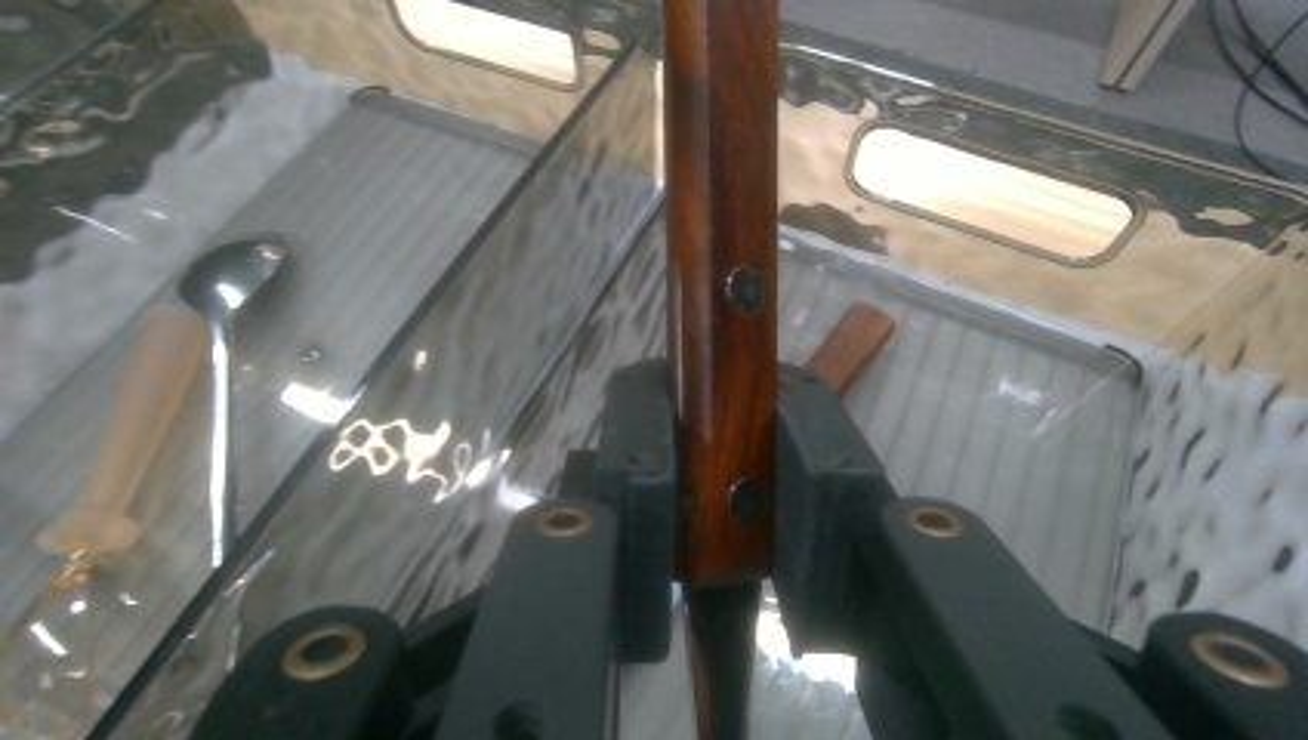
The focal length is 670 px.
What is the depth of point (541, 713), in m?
0.046
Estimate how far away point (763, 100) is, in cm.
8.0
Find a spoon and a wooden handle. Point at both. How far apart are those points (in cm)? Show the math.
Spoon: pixel (229, 272), depth ≈ 23.2 cm
Wooden handle: pixel (94, 528), depth ≈ 18.6 cm
Gap in the image plane ≈ 7.9 cm
Depth gap = 23.2 - 18.6 = 4.6 cm
Total distance = √(gap in the image plane² + depth gap²) = √(7.9² + 4.6²) = 9.1 cm
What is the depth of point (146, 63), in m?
0.220
